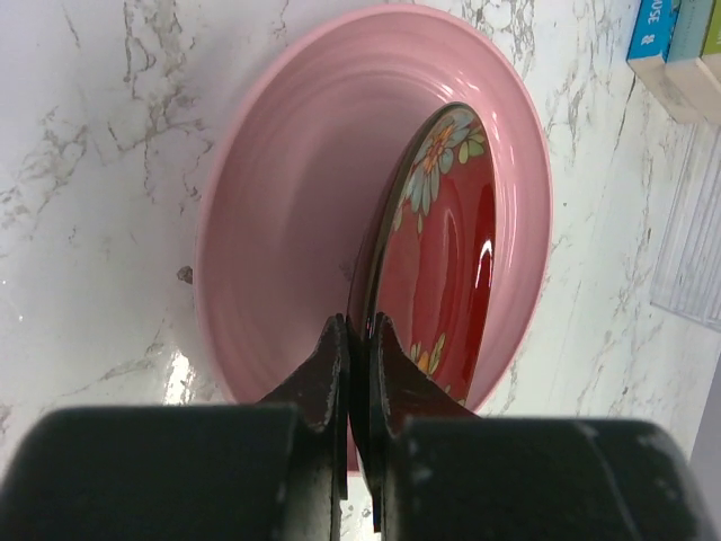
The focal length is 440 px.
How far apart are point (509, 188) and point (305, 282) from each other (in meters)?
0.13

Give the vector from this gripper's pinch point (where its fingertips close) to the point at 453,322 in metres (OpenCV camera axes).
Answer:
(0.043, 0.005, 0.060)

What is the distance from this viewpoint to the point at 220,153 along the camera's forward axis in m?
0.15

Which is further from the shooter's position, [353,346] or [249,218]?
[249,218]

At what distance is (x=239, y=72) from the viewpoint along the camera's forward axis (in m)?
0.16

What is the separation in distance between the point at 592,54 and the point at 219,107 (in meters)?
0.27

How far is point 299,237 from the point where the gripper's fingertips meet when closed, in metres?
0.05

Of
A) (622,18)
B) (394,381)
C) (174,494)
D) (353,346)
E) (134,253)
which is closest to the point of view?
(174,494)

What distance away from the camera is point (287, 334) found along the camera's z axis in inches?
7.37

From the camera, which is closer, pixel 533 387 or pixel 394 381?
pixel 394 381

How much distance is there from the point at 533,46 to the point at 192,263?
0.23m

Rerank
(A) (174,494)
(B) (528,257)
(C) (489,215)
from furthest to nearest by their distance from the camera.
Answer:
(B) (528,257) → (C) (489,215) → (A) (174,494)

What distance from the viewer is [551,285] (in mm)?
320

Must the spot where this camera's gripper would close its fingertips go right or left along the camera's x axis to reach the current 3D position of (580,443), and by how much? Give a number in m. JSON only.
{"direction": "right", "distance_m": 0.017}

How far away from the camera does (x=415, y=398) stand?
3.18 inches

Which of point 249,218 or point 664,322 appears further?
point 664,322

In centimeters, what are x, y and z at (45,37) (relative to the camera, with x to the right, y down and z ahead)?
(-9.0, -6.6, 12.3)

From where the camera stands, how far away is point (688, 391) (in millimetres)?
608

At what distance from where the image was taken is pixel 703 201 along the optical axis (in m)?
0.49

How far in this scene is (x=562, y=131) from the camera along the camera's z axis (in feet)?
0.96

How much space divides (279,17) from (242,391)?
0.14 m

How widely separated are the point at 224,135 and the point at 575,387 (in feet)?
1.15

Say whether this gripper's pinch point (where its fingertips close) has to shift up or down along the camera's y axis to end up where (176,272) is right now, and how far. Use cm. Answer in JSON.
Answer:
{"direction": "up", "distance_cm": 1.9}

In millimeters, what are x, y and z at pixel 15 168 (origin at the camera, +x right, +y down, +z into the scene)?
(-100, -29, 124)

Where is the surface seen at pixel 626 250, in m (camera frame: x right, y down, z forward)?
(0.232, -0.019, 0.390)

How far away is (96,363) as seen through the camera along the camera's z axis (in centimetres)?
14.6

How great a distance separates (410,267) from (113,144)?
111mm
